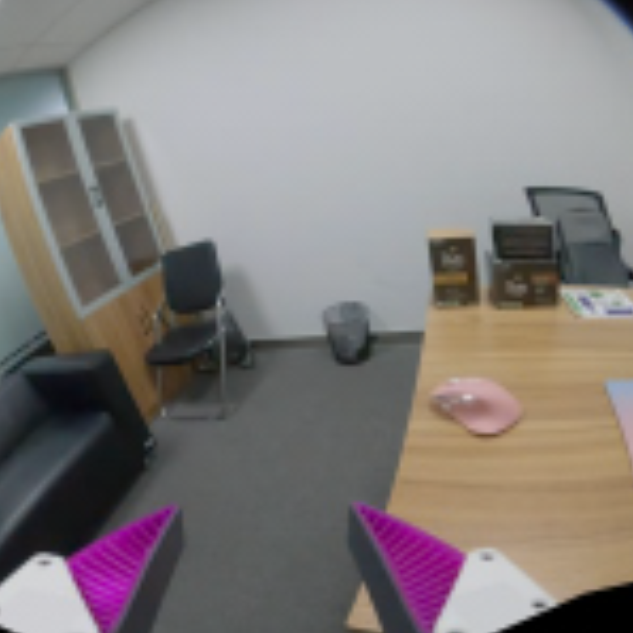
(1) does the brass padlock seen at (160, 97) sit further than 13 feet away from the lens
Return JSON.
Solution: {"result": null}
(2) What's the camera's distance to the bin seen at (350, 324) (feet)? Return JSON.
Solution: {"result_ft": 6.4}
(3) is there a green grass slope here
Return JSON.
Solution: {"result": false}
(4) I need to know which of the spot at (116, 443) and the wooden desk seen at (545, 486) is farther from the camera. Return JSON.
Solution: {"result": "spot at (116, 443)"}
(5) Quick one: depth of the pink mouse seen at (477, 405) (feet)? Return JSON.
Solution: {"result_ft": 1.4}
(6) quick q: the spot at (150, 248) under 20 feet from the cam? Return JSON.
Solution: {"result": true}
(7) Where in the image can you see a wooden cabinet? Return JSON.
Solution: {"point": [78, 223]}
